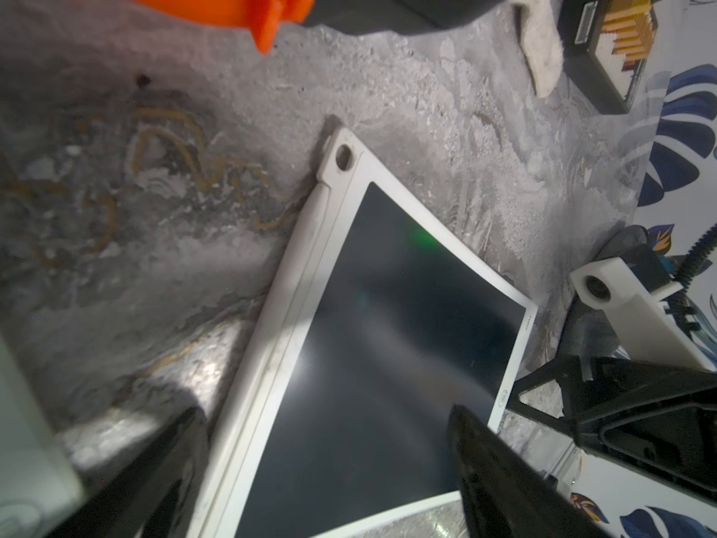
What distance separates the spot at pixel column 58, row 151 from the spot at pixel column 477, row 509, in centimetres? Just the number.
12.9
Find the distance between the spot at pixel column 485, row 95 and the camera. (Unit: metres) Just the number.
0.164
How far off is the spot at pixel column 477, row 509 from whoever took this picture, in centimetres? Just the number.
8.7
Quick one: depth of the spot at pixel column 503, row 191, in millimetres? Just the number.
198
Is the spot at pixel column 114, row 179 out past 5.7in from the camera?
No.
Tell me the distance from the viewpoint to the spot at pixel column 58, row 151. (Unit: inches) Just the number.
2.2
